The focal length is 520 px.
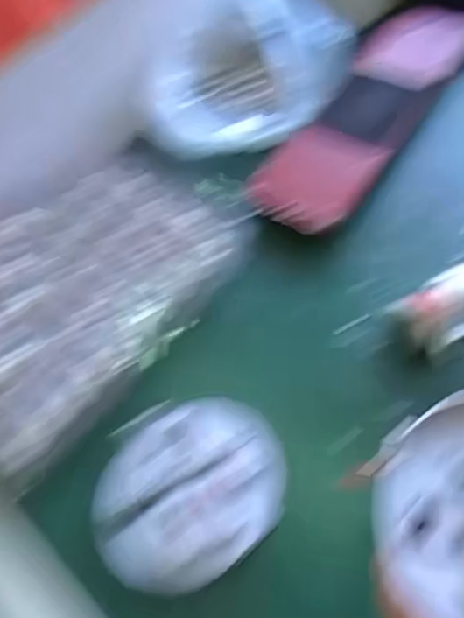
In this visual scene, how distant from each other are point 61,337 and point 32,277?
62mm

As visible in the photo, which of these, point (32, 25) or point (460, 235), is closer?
point (460, 235)

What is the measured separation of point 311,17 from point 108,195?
263mm

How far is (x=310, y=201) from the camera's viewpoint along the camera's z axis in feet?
1.413

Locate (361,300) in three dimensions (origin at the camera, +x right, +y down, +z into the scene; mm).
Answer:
(99, -6, 400)

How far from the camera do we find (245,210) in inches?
16.96

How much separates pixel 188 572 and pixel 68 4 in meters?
0.758

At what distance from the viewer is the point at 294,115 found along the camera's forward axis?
19.60 inches

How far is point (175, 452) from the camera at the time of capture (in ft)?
1.117

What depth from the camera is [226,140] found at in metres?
0.477

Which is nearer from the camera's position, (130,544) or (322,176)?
(130,544)

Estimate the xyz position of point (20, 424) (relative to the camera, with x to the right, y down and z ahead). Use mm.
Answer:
(-145, 79, 359)

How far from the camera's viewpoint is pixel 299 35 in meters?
0.502

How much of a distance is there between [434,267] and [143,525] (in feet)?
0.935

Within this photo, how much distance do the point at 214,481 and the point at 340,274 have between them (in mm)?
184

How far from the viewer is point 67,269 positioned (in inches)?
16.38

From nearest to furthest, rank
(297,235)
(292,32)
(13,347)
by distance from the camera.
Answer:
(13,347) → (297,235) → (292,32)

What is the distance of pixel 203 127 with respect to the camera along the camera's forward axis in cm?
48.0

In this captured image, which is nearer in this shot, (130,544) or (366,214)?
(130,544)

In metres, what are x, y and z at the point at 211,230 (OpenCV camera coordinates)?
(-0.017, -0.064, 0.423)

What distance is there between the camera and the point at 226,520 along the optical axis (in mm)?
315

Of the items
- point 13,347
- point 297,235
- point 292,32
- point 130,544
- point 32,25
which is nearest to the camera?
point 130,544

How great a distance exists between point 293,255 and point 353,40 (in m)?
0.246
